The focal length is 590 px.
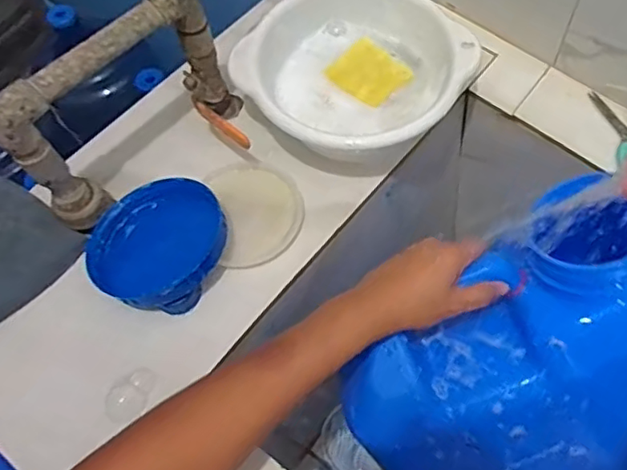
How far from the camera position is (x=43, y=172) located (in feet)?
1.703

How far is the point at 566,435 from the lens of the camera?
51.6 cm

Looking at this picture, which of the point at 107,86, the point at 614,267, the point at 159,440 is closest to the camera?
the point at 159,440

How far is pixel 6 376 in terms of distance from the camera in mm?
575

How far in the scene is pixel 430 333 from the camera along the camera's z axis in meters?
0.539

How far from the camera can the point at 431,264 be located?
462 mm

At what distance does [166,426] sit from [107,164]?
0.344 m

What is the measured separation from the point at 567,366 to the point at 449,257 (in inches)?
5.33

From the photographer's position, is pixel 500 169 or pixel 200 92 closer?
pixel 200 92

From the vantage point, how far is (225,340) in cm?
54.6

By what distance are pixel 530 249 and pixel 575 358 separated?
0.316ft

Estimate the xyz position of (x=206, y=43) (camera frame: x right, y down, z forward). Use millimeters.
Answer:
(-96, -176, 561)

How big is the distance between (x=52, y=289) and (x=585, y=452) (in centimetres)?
52.0

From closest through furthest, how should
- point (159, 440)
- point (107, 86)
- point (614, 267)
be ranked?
1. point (159, 440)
2. point (614, 267)
3. point (107, 86)

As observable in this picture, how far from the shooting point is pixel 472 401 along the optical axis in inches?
19.32

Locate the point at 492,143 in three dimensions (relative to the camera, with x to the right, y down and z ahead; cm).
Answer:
(22.4, -11.5, 71.7)

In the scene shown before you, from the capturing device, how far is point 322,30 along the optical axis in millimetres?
644

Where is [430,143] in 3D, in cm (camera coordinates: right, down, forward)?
(12.8, -10.0, 63.1)

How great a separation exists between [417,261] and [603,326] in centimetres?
16.0

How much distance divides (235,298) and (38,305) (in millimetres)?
180

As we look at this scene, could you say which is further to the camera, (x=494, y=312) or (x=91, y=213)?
(x=91, y=213)

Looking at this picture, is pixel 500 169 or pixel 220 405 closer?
pixel 220 405

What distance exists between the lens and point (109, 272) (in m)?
0.580
